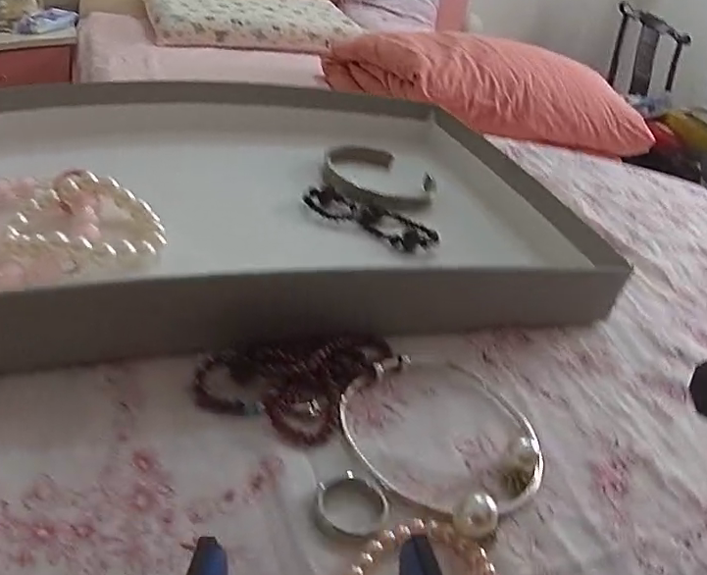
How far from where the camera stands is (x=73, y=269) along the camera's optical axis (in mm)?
213

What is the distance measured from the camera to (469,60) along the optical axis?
125.3cm

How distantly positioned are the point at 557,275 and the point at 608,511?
0.333 ft

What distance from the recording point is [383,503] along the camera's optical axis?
167 mm

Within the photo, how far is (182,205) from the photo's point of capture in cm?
28.3

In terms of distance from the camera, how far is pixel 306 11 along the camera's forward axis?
1865 millimetres

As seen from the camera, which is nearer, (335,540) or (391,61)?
(335,540)

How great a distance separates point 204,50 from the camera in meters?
1.618

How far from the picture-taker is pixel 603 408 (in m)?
0.236

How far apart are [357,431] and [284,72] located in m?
1.534

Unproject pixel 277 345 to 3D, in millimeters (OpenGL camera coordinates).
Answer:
(-26, -20, -210)

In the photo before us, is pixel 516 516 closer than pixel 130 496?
No

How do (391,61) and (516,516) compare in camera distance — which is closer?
(516,516)

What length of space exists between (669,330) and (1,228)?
0.342m

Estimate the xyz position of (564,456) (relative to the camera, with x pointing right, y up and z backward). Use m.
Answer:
(0.079, -0.059, -0.206)

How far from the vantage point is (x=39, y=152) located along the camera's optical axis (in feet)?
0.995

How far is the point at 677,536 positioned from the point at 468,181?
0.846ft
